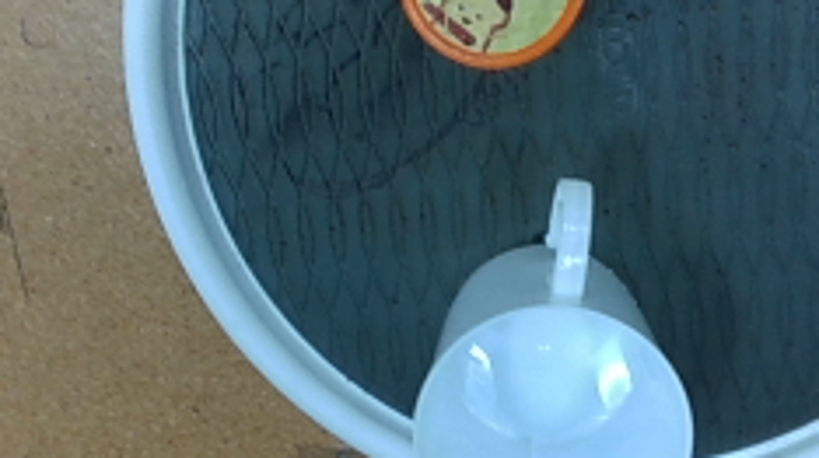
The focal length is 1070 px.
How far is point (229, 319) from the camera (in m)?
0.346
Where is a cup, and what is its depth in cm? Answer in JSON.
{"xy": [554, 428], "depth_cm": 34.2}
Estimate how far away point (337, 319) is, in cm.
35.6
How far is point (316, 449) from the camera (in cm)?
56.6
